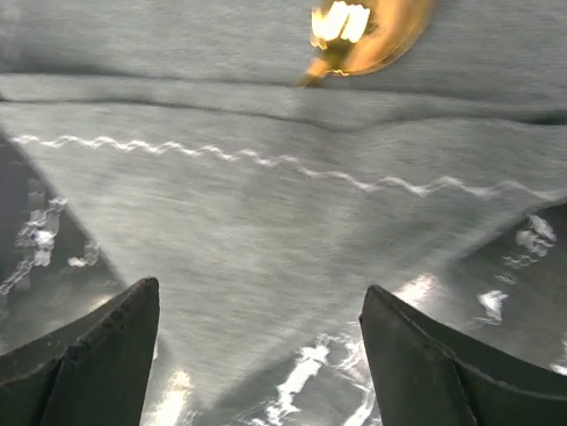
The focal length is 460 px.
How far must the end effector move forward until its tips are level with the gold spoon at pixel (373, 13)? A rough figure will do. 8 cm.
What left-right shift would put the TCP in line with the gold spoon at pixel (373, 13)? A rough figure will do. 4 cm to the right.
